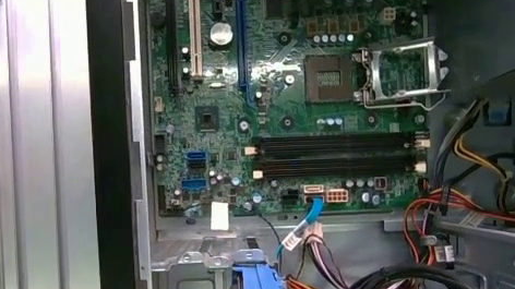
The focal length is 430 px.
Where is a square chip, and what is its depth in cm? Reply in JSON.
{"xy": [326, 73], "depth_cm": 38.8}
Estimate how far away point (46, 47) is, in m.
0.404
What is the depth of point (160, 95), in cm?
38.9
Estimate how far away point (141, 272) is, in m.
0.241
